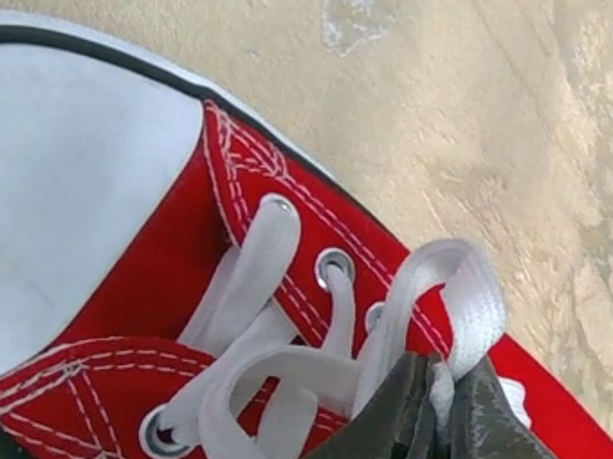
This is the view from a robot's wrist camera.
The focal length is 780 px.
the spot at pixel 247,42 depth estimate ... 21.6 cm.
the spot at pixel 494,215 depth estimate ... 24.9 cm.
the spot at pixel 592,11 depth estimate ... 30.3 cm.
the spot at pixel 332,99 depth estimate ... 22.6 cm.
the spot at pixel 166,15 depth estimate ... 20.6 cm.
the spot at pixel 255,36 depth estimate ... 21.7 cm.
